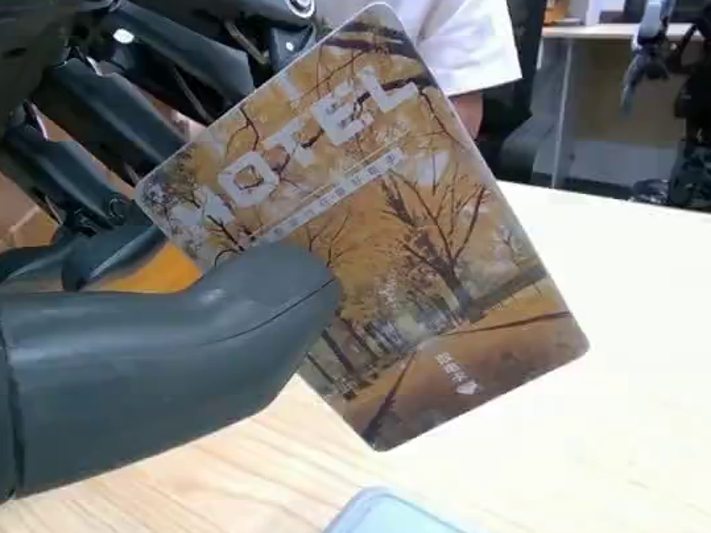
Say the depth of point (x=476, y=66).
about 770 millimetres
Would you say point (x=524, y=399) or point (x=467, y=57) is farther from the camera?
point (x=467, y=57)
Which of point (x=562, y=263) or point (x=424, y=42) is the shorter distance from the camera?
point (x=562, y=263)
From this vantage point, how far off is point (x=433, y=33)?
about 754 millimetres
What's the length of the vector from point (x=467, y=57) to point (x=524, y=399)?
about 594 millimetres
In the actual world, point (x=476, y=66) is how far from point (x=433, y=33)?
about 71 millimetres
